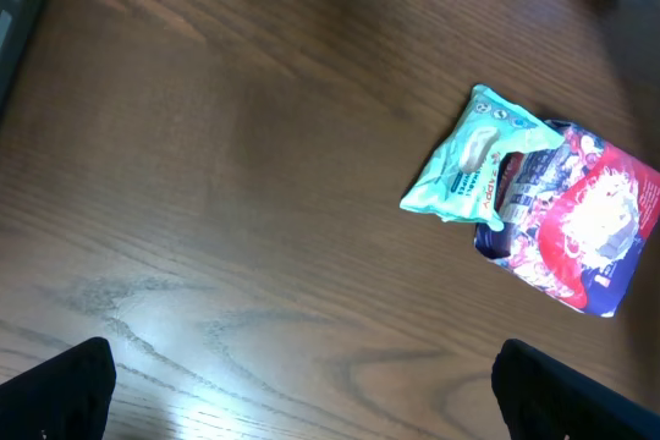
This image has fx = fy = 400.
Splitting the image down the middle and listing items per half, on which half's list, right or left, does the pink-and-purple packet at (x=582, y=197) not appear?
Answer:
left
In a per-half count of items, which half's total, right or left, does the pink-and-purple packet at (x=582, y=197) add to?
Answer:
right
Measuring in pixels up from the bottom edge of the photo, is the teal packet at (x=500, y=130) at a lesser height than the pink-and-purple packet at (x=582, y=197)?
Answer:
no
